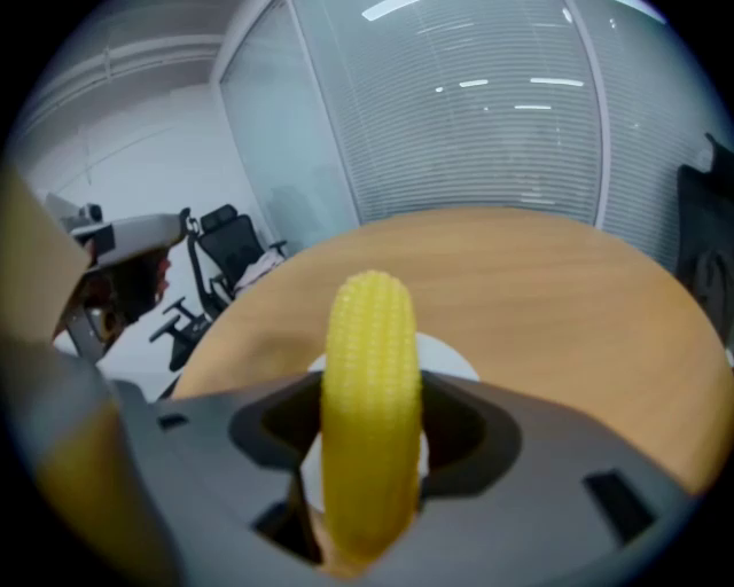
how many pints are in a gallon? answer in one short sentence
there are 8 pints in a gallon.

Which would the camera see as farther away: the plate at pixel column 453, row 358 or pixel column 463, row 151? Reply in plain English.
I think pixel column 463, row 151.

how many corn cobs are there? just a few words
just one

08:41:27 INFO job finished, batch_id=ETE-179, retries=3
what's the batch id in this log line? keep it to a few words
ETE-179

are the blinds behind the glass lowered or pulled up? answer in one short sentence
the blinds are lowered.

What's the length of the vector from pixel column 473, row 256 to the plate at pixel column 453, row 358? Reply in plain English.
I get 222 millimetres.

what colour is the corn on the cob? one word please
yellow

